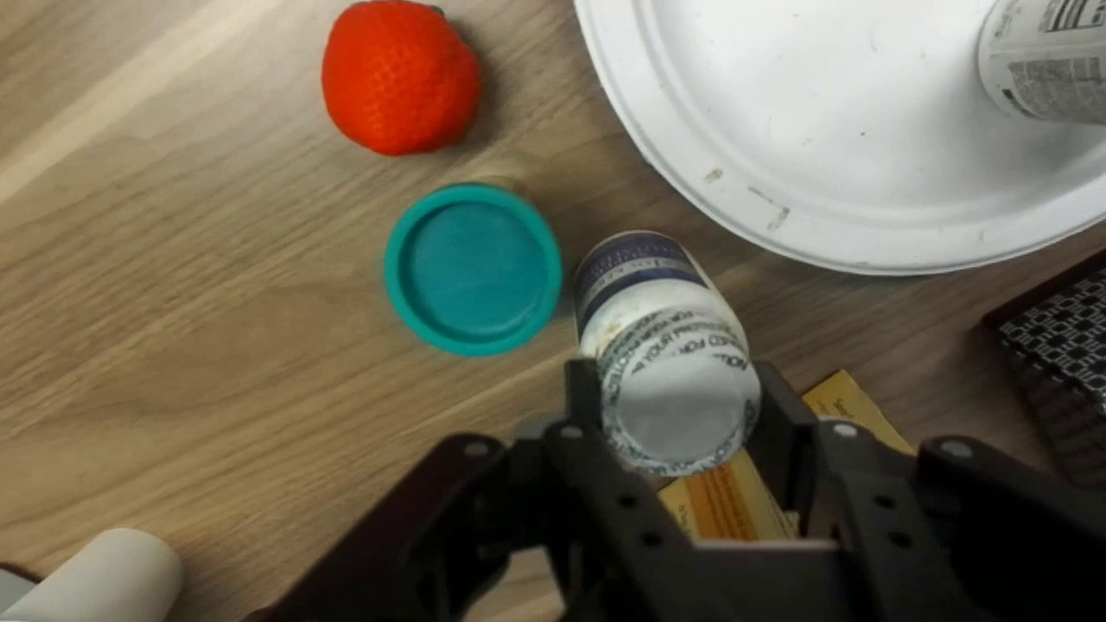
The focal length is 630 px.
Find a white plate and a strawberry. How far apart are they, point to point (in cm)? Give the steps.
White plate: at (808, 113), depth ≈ 21.0 cm
Strawberry: at (401, 70), depth ≈ 17.2 cm
Difference in the image plane ≈ 12.6 cm
Depth difference = 21.0 − 17.2 = 3.8 cm
Straight-line distance = √(difference in the image plane² + depth difference²) = √(12.6² + 3.8²) = 13.2 cm
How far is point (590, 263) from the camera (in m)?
0.203
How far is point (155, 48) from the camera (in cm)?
21.2
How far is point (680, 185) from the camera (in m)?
0.204
